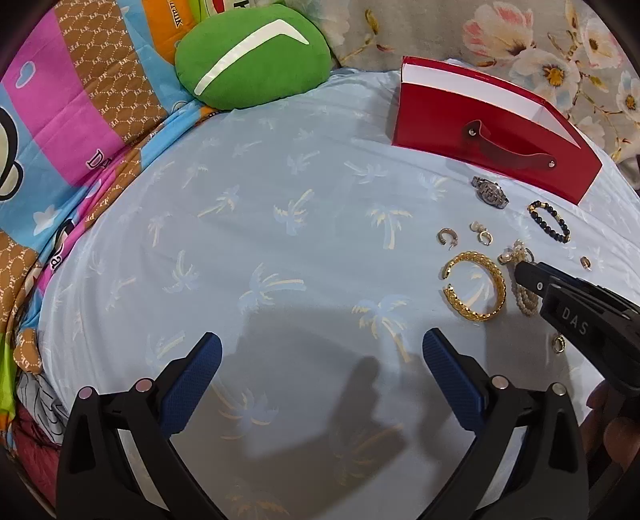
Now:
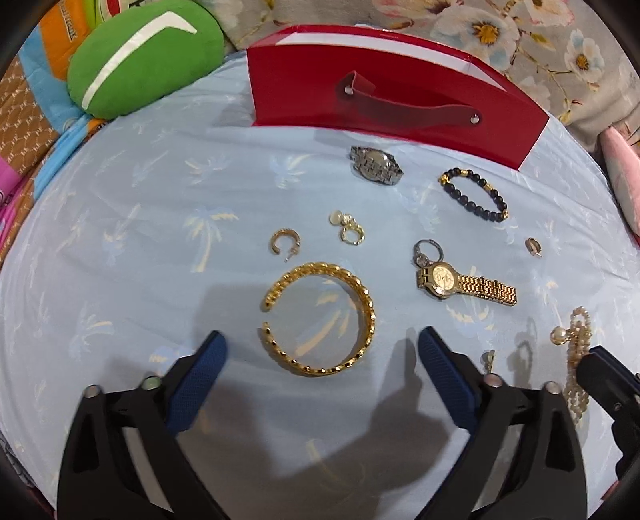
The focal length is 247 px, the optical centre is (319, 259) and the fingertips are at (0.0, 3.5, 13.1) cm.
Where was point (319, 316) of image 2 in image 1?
[473, 285]
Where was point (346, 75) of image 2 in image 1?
[471, 121]
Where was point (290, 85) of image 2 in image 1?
[429, 120]
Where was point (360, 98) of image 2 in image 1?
[480, 140]
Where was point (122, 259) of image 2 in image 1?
[305, 231]
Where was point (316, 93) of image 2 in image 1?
[446, 130]
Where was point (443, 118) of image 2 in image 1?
[531, 162]
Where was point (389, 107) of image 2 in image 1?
[499, 151]
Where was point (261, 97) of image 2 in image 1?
[404, 125]
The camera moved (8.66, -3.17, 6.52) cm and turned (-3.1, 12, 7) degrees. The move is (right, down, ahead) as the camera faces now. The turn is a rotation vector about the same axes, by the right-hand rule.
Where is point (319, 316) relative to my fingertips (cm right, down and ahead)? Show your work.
Match in image 1: (473, 285)
Lens distortion: too large to triangulate
Estimated depth ≈ 12.6 cm
Right of the camera = (x - centre x) · depth / focal length = (319 - 319) · 12.6 / 247 = 0.0 cm
Down from the camera = (y - centre y) · depth / focal length = (316 - 259) · 12.6 / 247 = 2.9 cm
From the fingertips = (right, down, depth) - fingertips = (0.0, 2.9, 12.6) - (0.0, 3.5, 13.1) = (0.0, -0.6, -0.5) cm
Is that point where the fingertips would close? yes
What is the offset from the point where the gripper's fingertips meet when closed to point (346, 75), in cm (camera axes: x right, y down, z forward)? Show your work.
Match in image 1: (471, 121)
Lens distortion: too large to triangulate
Estimated depth ≈ 17.4 cm
Right of the camera ≈ 2.3 cm
Down from the camera ≈ -16.4 cm
From the fingertips = (right, down, depth) - fingertips = (2.3, -16.4, 17.4) - (0.0, 3.5, 13.1) = (2.3, -19.9, 4.3) cm
Is that point where the fingertips would close? no
